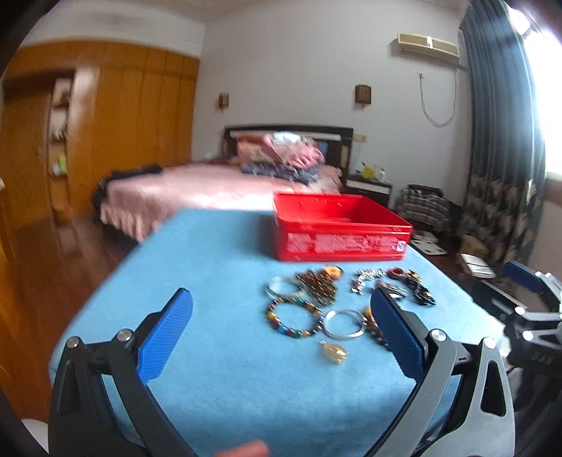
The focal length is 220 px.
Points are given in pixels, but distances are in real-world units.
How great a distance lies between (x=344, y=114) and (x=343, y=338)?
269.2 centimetres

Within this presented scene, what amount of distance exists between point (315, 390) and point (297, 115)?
2936 millimetres

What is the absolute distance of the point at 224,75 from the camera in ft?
9.262

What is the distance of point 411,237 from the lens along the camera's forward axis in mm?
1872

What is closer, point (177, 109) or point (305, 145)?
point (305, 145)

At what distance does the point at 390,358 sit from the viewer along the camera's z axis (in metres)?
0.166

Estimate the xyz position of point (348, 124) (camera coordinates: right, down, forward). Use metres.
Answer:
(0.802, -1.293, 2.319)

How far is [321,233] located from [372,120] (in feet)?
8.114

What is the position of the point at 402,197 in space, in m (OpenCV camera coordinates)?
(1.277, -0.349, 2.024)

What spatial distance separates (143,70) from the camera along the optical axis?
208.5 cm

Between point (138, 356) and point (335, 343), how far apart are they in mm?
185

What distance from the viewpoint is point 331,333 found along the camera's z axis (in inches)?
8.10

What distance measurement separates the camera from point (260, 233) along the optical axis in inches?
17.69

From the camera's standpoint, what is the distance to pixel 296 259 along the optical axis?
34.4 centimetres

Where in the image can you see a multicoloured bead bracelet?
(293, 318)

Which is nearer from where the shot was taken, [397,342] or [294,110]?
[397,342]

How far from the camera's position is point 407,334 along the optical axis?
0.214 ft

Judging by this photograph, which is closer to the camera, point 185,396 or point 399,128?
point 185,396
